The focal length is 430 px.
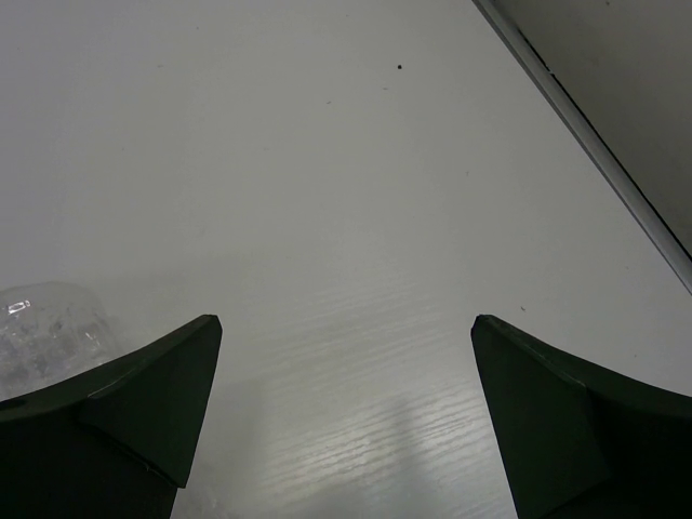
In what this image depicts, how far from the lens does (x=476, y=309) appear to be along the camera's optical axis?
248mm

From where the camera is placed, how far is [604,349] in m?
0.24

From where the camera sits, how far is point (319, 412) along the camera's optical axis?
0.21m

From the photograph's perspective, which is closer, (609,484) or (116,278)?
(609,484)

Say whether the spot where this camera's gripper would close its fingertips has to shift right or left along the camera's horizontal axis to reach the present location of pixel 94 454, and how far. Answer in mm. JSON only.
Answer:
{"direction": "left", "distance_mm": 44}

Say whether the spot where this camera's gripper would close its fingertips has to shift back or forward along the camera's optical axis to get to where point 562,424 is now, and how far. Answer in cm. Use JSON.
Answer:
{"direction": "back", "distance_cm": 6.1}

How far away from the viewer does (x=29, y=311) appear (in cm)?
23.0

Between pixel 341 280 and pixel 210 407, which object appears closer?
pixel 210 407

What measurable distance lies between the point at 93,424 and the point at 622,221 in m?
0.32

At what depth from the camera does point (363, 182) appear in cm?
28.8

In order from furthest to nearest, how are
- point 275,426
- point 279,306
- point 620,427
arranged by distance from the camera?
point 279,306 → point 275,426 → point 620,427

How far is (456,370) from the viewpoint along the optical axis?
23.0cm

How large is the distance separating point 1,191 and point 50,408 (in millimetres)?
269

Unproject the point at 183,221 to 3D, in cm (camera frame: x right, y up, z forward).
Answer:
(-10.6, 2.7, 26.4)

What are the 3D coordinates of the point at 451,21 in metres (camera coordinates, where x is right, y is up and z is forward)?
(0.089, 0.224, 0.387)

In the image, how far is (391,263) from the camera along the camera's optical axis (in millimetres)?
259

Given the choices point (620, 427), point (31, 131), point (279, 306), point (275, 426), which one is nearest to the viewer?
point (620, 427)

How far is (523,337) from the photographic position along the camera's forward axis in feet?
0.38

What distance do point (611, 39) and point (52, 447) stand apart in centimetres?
44.9

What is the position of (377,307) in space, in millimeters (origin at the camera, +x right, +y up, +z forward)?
(14, -25, 245)

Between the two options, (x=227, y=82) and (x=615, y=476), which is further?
(x=227, y=82)

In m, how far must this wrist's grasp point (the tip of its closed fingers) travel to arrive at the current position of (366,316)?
0.09

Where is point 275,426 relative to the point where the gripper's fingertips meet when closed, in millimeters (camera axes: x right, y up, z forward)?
(-36, -59, 61)

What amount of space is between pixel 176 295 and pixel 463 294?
16.5 centimetres

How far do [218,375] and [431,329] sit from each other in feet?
0.39

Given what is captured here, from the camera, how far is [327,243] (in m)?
0.26

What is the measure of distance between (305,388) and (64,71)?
0.31 meters
